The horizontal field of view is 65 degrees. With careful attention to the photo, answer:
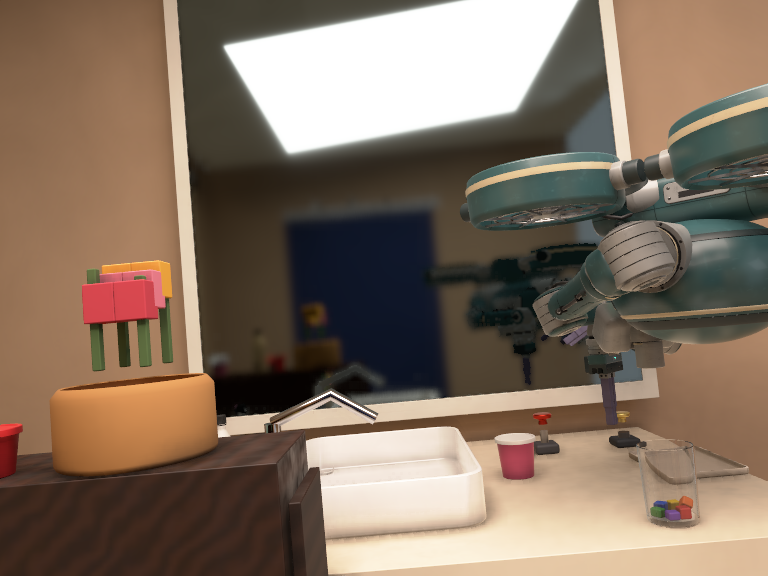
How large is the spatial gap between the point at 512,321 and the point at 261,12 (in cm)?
115.0

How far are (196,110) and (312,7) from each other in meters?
0.451

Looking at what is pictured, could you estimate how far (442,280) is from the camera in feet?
5.601

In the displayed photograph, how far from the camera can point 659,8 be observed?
5.979ft

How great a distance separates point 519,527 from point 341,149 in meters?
1.132

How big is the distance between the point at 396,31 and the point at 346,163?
1.355 feet

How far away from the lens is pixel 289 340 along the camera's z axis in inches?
67.10

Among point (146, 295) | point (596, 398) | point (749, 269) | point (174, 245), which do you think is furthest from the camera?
point (174, 245)

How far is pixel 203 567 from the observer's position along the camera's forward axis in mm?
687

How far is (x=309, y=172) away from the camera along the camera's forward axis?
173.3 cm

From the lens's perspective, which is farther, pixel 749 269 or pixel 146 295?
pixel 749 269

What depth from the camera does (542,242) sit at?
1709 millimetres

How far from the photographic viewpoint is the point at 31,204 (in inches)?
71.63

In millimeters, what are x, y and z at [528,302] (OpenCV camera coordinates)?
(405, 41, 1699)

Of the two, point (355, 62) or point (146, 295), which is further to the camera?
point (355, 62)

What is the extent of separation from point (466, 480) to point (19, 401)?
142.7 centimetres

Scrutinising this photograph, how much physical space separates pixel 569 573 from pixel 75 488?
26.68 inches

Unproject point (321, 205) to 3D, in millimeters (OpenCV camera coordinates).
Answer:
(-178, -235, 1727)

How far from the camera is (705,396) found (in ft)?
5.739

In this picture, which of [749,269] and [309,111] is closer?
[749,269]

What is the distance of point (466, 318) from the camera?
5.576 ft

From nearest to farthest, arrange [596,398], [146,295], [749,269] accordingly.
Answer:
[146,295] → [749,269] → [596,398]

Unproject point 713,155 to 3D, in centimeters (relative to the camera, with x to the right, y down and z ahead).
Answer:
(36.7, -14.8, 67.5)
